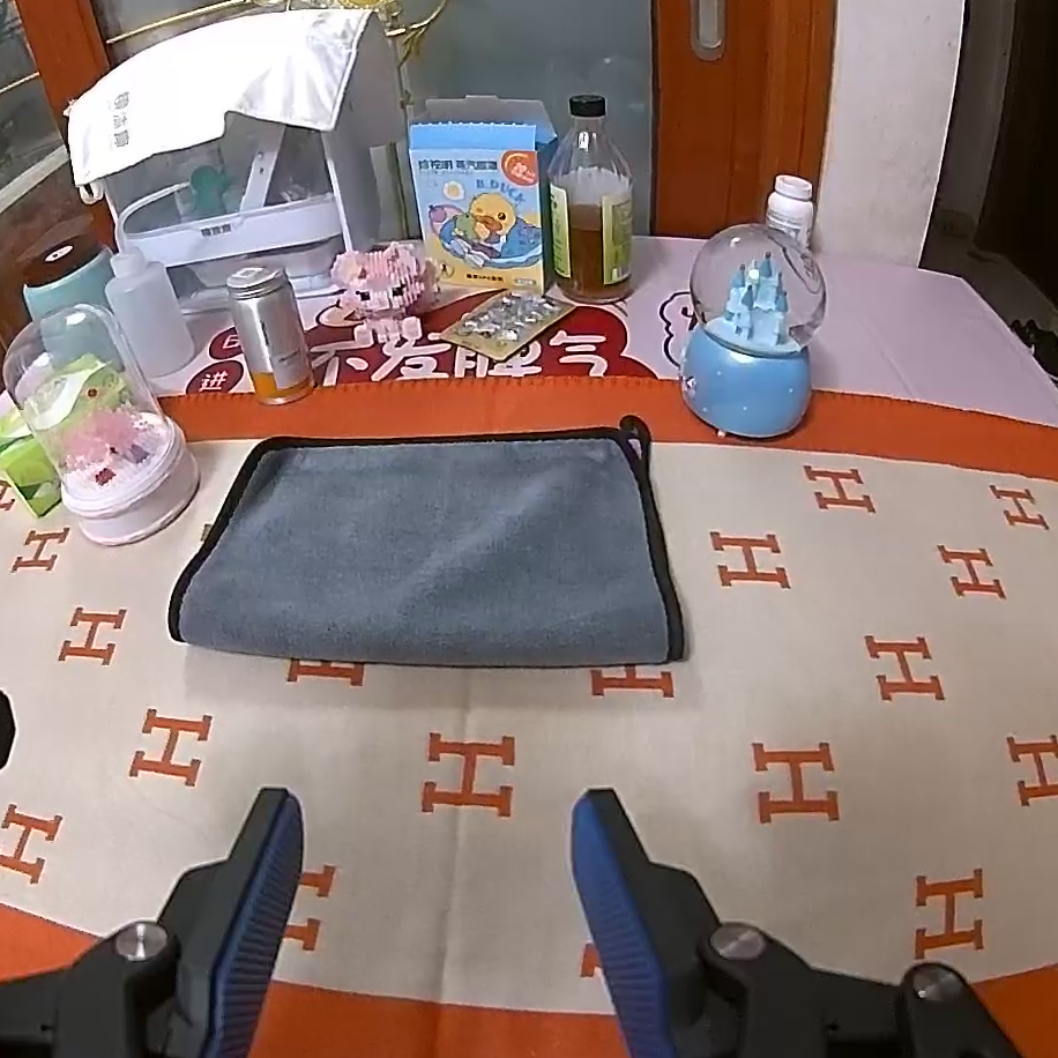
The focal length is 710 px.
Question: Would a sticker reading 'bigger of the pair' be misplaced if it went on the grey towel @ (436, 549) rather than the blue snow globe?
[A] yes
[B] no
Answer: [B] no

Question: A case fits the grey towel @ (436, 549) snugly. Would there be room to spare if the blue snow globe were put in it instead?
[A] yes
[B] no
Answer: [A] yes

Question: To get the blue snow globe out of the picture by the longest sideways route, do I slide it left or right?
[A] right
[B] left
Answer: [B] left

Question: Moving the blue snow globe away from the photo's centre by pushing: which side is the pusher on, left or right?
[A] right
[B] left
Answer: [B] left

